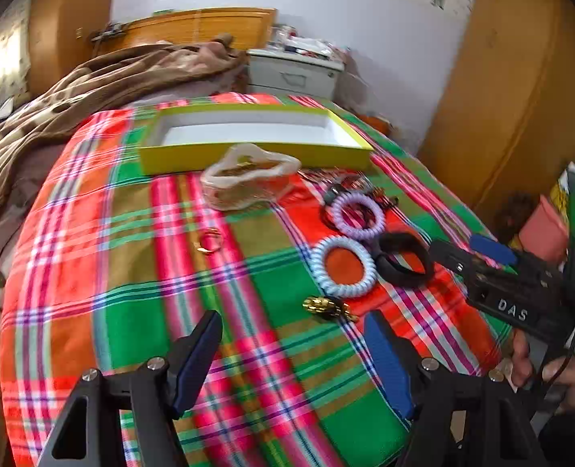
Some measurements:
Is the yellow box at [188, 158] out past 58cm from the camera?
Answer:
No
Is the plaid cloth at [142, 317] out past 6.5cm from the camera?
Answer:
Yes
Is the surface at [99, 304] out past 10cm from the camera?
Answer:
Yes
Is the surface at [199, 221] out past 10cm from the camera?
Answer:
Yes
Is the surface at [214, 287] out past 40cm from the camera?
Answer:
No
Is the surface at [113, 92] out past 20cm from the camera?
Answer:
Yes
